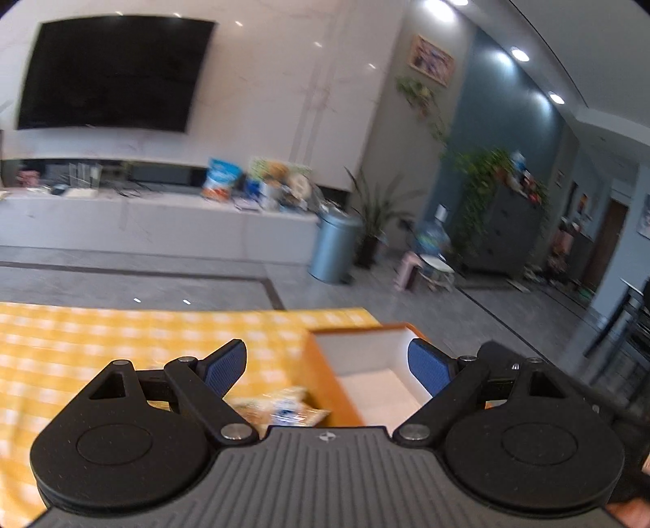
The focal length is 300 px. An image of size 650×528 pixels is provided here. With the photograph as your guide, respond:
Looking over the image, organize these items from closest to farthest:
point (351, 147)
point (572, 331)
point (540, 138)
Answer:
point (351, 147)
point (572, 331)
point (540, 138)

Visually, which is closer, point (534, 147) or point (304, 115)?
point (304, 115)

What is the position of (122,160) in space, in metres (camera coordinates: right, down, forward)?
(-1.171, -0.636, 1.382)

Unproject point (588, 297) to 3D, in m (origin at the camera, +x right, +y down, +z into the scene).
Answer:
(4.352, 0.431, 3.661)

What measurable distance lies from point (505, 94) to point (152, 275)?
3176 millimetres

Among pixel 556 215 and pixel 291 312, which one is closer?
pixel 291 312

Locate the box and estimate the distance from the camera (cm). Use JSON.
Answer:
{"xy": [321, 368], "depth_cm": 39.0}

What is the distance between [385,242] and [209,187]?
131.3cm

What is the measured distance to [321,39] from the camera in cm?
148.7

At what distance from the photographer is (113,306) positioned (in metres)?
1.040

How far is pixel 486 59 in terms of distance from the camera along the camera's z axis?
193.4 centimetres

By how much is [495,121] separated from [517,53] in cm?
81.6

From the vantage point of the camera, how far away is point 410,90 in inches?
73.62

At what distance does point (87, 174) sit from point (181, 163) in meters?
0.588

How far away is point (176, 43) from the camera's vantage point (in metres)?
1.123

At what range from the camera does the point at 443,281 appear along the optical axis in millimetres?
2152

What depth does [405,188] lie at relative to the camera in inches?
88.41

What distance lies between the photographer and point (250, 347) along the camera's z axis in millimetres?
524
